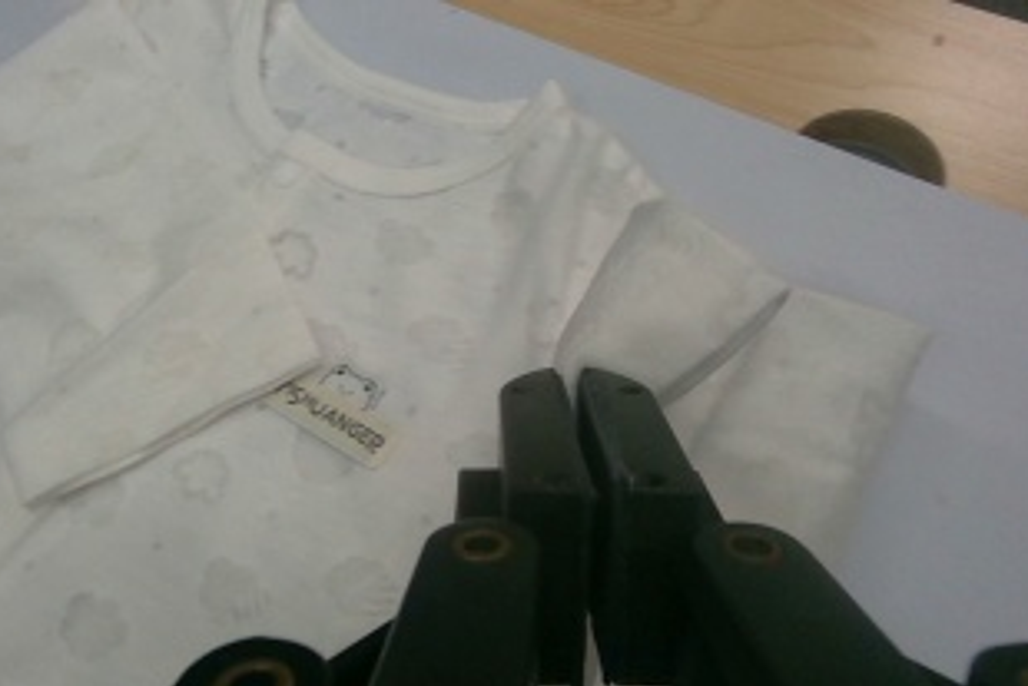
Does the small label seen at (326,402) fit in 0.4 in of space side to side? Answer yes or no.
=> no
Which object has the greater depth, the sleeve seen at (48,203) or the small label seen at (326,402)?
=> the sleeve
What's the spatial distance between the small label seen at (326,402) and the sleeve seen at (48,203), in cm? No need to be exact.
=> 12 cm
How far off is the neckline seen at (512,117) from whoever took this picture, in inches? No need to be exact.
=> 9 in
